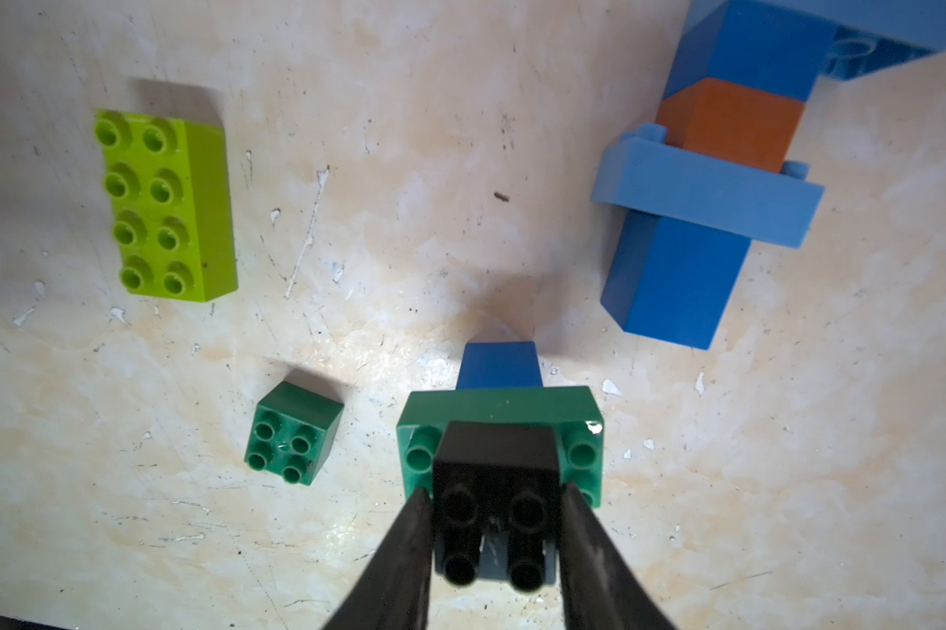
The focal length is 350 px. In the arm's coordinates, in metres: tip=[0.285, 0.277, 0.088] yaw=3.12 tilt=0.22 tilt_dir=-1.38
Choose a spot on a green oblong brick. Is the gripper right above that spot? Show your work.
Green oblong brick: at (500, 407)
Where the gripper would land: (495, 504)
Error right in the image ≈ 0.001 m
Error up in the image ≈ 0.016 m
Image right, in the arm's axes = (cos(yaw), sin(yaw)) = (cos(3.12), sin(3.12)) = (-1.000, 0.022)
Image up, in the arm's axes = (-sin(yaw), cos(yaw)) = (-0.022, -1.000)
Move = error right · image right + error up · image up = 0.001 · (-1.000, 0.022) + 0.016 · (-0.022, -1.000) = (-0.001, -0.016) m
New position = tip + move = (0.285, 0.277) + (-0.001, -0.016) = (0.284, 0.261) m
Length of the move = √((-0.001)² + (-0.016)²) = 0.016 m
Lined up (within 0.02 m)? 0.016 < 0.02, so yes
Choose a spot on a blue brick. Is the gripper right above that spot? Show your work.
Blue brick: at (500, 365)
Where the gripper would land: (495, 504)
Error right in the image ≈ 0.000 m
Error up in the image ≈ 0.015 m
Image right, in the arm's axes = (cos(yaw), sin(yaw)) = (cos(3.12), sin(3.12)) = (-1.000, 0.022)
Image up, in the arm's axes = (-sin(yaw), cos(yaw)) = (-0.022, -1.000)
Move = error right · image right + error up · image up = 0.000 · (-1.000, 0.022) + 0.015 · (-0.022, -1.000) = (0.000, -0.015) m
New position = tip + move = (0.285, 0.277) + (0.000, -0.015) = (0.285, 0.262) m
Length of the move = √(0.000² + (-0.015)²) = 0.015 m
Lined up (within 0.02 m)? 0.015 < 0.02, so yes
